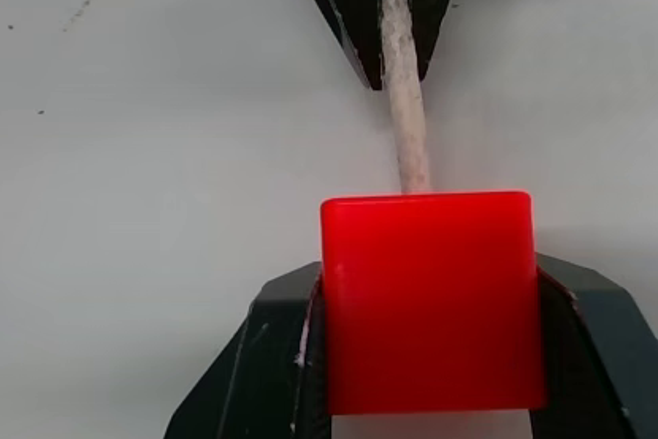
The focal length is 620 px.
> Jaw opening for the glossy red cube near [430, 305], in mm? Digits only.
28
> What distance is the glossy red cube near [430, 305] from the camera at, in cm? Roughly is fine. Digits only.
8
